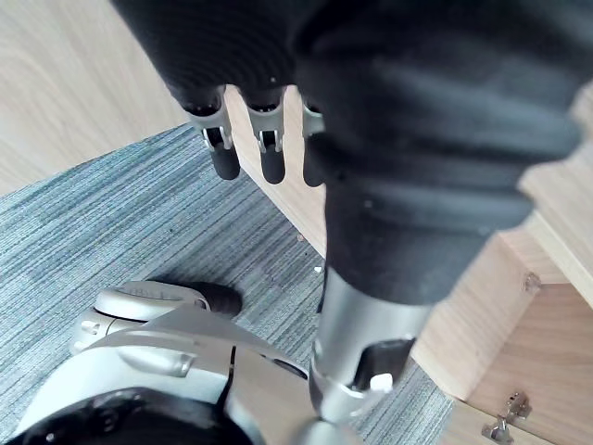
Relative to the camera, pixel (44, 84) sits at a depth of 0.341 metres.
The distance from the camera to pixel (20, 373) is 0.474 metres.
The z-distance from the camera to pixel (570, 229) is 0.211 metres.
Straight-line distance, pixel (243, 304) to pixel (64, 428): 0.513 metres.
The vector from pixel (44, 84) to pixel (20, 373) has a length of 0.476 metres.
